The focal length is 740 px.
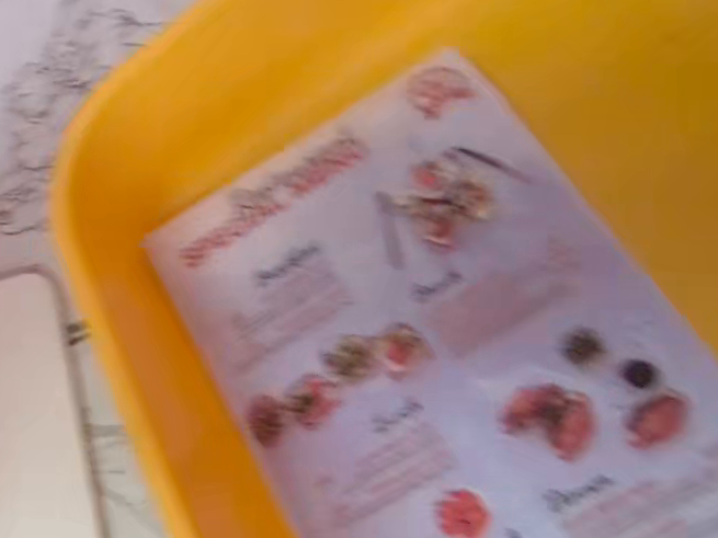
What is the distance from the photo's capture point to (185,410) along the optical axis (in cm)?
25.5

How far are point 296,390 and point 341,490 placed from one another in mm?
38

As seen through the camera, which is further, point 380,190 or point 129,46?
point 129,46

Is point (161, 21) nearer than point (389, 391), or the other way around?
point (389, 391)

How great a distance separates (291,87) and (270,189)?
0.039 m

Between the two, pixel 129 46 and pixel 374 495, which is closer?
pixel 374 495

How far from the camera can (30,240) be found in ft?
1.110

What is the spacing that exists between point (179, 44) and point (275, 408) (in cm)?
13.1

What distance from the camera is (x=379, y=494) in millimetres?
274

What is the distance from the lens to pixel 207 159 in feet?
1.026

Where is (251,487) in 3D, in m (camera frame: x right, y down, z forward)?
(-0.038, 0.074, 0.269)

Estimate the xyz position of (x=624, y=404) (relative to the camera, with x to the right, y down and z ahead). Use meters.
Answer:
(0.079, 0.042, 0.277)

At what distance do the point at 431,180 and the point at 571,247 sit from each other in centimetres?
5.2

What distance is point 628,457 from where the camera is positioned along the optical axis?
0.891 ft

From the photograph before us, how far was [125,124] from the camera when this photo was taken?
277mm

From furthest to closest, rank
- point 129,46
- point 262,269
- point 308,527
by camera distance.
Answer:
1. point 129,46
2. point 262,269
3. point 308,527

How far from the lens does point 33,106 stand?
0.364 meters

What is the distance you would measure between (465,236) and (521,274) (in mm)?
23

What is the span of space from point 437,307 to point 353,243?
39 mm

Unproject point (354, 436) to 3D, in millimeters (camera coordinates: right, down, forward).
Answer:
(-3, 57, 282)

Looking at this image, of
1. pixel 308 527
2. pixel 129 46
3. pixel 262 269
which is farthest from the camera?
pixel 129 46

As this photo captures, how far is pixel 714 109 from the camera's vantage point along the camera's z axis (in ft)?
1.005

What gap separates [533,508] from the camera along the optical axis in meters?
0.268
